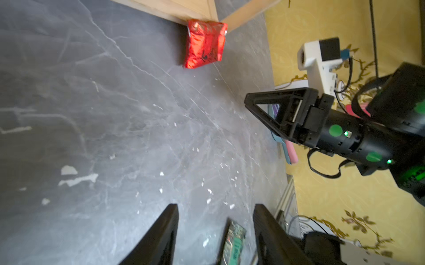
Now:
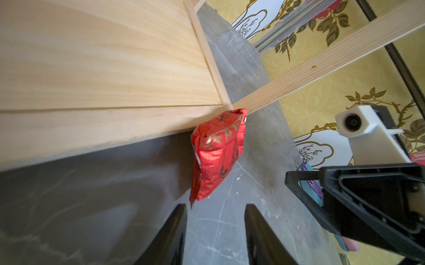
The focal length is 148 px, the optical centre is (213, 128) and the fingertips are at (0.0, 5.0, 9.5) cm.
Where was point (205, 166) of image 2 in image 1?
[193, 44]
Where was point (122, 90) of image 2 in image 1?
out of view
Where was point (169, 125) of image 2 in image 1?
[174, 13]
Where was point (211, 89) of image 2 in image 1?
[204, 4]
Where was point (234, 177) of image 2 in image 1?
[213, 77]
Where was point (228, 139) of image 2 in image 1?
[209, 32]
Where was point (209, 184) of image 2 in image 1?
[194, 59]
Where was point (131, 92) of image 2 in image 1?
out of view
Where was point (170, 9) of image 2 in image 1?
out of view
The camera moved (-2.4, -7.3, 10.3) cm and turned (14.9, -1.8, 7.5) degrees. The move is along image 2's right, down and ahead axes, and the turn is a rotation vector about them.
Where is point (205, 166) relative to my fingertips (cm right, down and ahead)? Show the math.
Same point in image 1: (193, 44)
Lens distortion: small, but non-square pixels can throw off triangulation
Estimated depth ≈ 10.4 cm
Right of the camera ≈ -0.5 cm
Down from the camera ≈ 2.5 cm
From the fingertips = (right, down, depth) − fingertips = (-0.5, 2.5, 10.4) − (0.0, 5.0, 9.5) = (-0.5, -2.5, 0.9) cm
Between the fingers? no
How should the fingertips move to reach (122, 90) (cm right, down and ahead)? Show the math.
Same point in image 1: out of view, so can't triangulate
Estimated depth ≈ 9.6 cm
Right of the camera ≈ -5.9 cm
Down from the camera ≈ -2.3 cm
From the fingertips = (right, down, depth) − fingertips = (-5.9, -2.3, 9.6) − (0.0, 5.0, 9.5) = (-5.9, -7.3, 0.1) cm
Between the fingers? no
